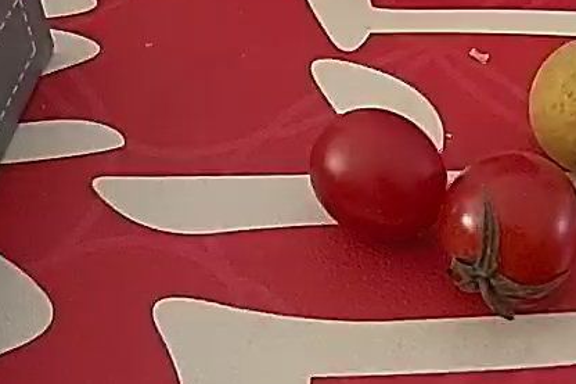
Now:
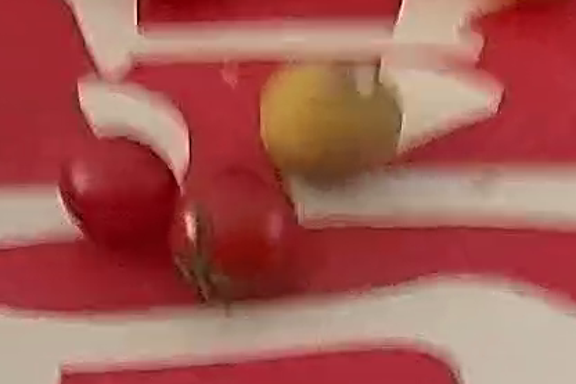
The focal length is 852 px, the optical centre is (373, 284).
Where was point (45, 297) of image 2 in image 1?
[288, 293]
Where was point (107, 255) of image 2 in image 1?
[360, 248]
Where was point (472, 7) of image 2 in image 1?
out of view
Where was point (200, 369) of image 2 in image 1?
[470, 380]
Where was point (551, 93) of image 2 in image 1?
out of view
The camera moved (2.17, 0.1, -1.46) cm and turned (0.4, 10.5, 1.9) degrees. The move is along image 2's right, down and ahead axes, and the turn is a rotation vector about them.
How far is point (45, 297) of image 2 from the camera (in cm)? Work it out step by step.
Same point in image 1: (288, 293)
Lens distortion: too large to triangulate
Estimated depth ~ 15.1 cm
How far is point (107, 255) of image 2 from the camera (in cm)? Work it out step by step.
Same point in image 1: (360, 248)
Lens distortion: too large to triangulate
Estimated depth ~ 15.9 cm
